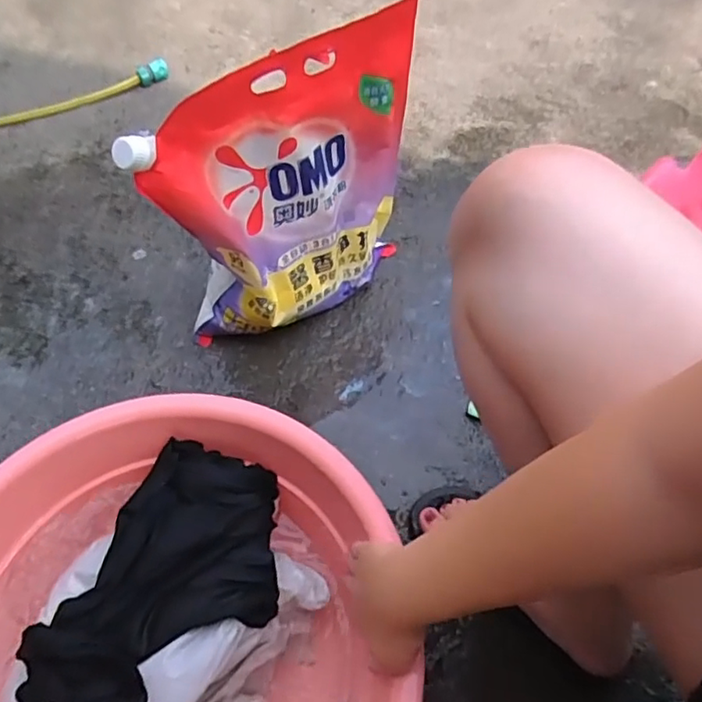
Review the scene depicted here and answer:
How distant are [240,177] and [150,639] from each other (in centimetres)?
45.0

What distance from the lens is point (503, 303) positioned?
1.332ft

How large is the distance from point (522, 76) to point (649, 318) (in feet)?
2.913

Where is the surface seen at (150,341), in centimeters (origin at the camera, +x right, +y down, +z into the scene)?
(-27.8, -1.3, 81.0)

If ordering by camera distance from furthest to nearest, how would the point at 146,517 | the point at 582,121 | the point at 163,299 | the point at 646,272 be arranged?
the point at 582,121 → the point at 163,299 → the point at 146,517 → the point at 646,272

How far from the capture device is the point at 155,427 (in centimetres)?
61.5

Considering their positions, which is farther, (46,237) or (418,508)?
(46,237)

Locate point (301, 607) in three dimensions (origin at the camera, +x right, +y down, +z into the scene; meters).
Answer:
(-0.050, 0.252, 0.603)

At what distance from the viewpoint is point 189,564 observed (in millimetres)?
554

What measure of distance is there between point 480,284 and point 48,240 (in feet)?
2.322

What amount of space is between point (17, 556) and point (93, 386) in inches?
9.37

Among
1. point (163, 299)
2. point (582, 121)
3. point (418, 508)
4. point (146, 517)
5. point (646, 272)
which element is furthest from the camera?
point (582, 121)

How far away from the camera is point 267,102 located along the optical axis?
57.4 cm

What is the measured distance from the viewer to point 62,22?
1.111 metres

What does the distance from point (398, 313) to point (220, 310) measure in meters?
0.251

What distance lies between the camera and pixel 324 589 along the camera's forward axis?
1.979 feet

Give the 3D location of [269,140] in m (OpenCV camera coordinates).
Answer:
(-0.085, -0.219, 0.605)

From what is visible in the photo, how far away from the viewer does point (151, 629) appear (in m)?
0.510

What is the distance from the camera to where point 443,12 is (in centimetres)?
120.8

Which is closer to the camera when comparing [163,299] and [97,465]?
[97,465]

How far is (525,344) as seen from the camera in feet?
1.338

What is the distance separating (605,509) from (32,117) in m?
1.037

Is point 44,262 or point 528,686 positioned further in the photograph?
point 44,262
